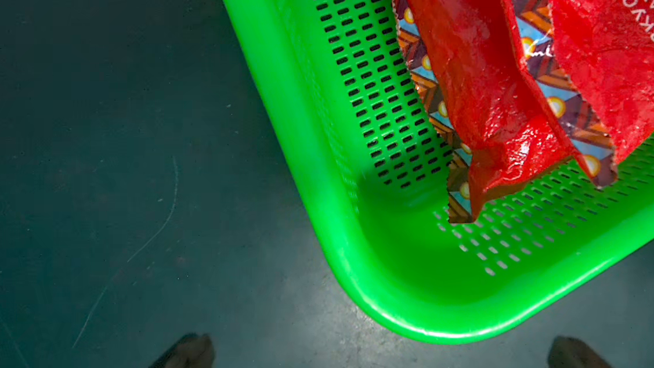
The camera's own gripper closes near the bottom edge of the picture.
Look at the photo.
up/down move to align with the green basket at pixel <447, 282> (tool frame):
down: 5.4 cm
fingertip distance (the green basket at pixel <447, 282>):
9.8 cm
